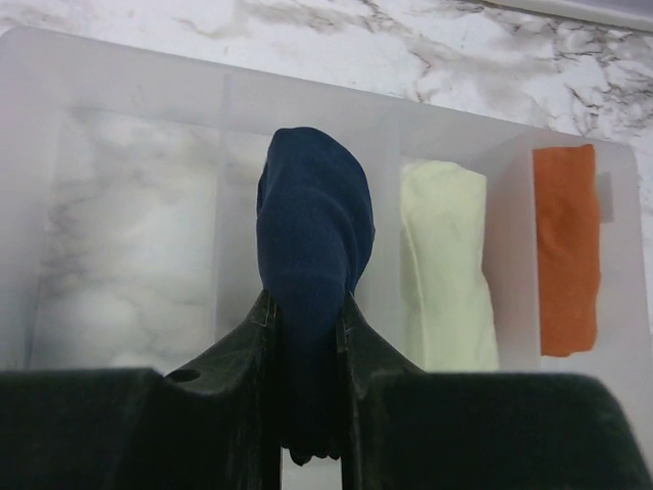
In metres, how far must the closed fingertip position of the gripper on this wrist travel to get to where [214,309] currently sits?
0.06

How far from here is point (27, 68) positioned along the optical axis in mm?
150

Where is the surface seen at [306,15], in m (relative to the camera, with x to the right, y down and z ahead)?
(-0.013, -0.133, 0.228)

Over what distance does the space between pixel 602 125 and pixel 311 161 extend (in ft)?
0.87

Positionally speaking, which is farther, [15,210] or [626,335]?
[626,335]

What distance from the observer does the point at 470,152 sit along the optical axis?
0.677 ft

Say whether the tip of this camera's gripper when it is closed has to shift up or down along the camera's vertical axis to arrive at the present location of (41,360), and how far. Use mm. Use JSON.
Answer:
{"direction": "down", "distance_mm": 28}

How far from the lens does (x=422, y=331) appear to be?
0.18 meters

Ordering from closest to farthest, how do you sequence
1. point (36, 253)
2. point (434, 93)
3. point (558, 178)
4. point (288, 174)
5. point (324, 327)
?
point (324, 327) < point (288, 174) < point (36, 253) < point (558, 178) < point (434, 93)

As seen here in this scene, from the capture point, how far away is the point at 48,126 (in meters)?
0.18

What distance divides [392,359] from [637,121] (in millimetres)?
341

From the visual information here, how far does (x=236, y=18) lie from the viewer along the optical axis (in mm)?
214

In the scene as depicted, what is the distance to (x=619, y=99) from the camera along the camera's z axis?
304mm

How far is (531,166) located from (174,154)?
0.573ft

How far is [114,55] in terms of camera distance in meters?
0.15

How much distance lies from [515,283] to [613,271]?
67 millimetres

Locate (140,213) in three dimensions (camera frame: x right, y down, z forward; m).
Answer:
(-0.088, -0.016, 0.185)

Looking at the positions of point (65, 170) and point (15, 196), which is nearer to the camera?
point (15, 196)

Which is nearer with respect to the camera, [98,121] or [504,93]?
[98,121]

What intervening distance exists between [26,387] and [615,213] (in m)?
0.26

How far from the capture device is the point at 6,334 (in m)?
0.15

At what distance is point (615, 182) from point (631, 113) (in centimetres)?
13.4

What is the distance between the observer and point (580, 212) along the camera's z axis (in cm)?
20.3

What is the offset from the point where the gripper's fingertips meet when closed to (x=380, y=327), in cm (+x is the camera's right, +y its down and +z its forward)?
(2.9, 1.6, 3.2)

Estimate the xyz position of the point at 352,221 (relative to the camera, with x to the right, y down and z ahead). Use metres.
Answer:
(0.008, -0.010, 0.145)

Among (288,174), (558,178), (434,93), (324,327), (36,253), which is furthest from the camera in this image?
(434,93)

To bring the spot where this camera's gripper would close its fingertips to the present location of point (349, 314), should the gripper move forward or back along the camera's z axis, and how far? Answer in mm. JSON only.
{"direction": "back", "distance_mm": 37}
